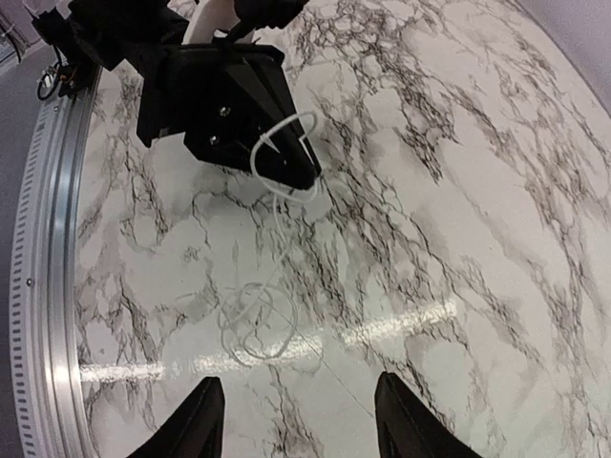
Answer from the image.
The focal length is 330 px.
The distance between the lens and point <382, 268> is 27 centimetres.
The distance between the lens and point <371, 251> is 27 centimetres.
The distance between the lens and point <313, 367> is 24 centimetres.
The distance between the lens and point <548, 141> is 29 centimetres.
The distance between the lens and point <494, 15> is 38 centimetres.
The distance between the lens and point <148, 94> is 16 centimetres.
